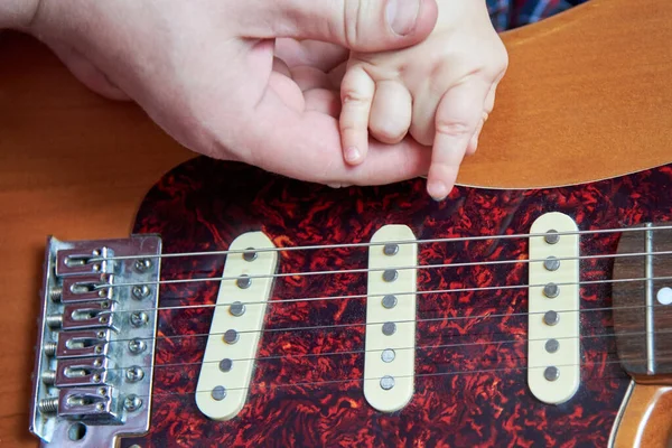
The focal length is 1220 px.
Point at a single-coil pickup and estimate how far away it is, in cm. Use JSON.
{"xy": [554, 310], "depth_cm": 44.2}
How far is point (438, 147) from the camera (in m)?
0.44
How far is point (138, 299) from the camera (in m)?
0.47
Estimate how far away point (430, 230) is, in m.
0.46
